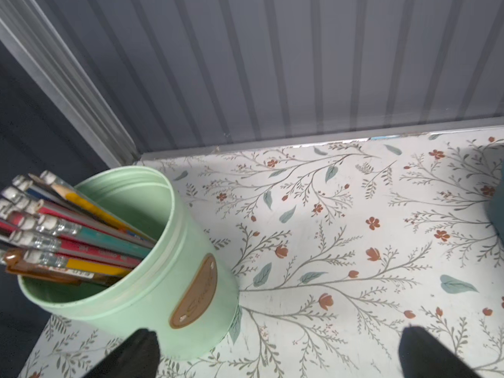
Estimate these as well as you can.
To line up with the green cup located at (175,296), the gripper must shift left.
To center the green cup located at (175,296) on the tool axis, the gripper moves 7.0 cm left and 5.3 cm down.
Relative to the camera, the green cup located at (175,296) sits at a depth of 18.0 cm.
